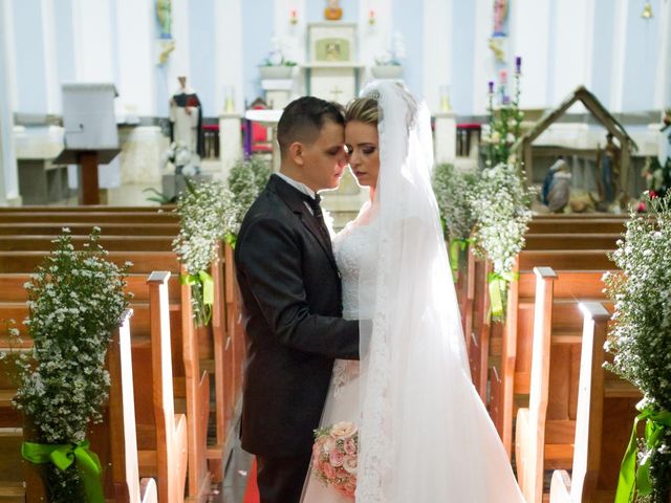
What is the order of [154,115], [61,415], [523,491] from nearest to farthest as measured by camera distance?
1. [61,415]
2. [523,491]
3. [154,115]

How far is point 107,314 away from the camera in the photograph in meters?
2.74

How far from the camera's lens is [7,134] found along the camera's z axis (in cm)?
1079

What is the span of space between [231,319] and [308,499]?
9.55 ft

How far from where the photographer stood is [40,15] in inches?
480

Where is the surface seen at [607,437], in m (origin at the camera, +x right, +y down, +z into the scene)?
(1.01, 0.69, 3.14)

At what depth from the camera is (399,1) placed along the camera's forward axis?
16.8 meters

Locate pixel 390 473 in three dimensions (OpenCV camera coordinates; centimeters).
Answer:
(16, 66, 253)

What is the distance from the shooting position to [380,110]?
260 centimetres

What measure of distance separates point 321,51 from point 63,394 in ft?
48.0

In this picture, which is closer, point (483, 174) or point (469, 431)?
point (469, 431)

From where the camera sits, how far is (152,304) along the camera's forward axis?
3512mm

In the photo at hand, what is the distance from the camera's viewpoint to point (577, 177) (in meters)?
14.2

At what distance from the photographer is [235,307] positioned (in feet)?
18.3

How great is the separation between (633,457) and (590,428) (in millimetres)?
360

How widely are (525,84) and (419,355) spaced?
1321cm

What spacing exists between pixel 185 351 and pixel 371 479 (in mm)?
1906

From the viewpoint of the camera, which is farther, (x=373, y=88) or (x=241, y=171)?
(x=241, y=171)

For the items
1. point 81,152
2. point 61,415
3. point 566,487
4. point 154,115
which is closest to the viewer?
point 61,415

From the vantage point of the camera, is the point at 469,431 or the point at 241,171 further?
the point at 241,171

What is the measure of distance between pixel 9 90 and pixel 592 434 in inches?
384

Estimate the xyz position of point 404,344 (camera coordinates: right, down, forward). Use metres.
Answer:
(0.21, 0.29, 2.61)

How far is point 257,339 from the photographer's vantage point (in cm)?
274
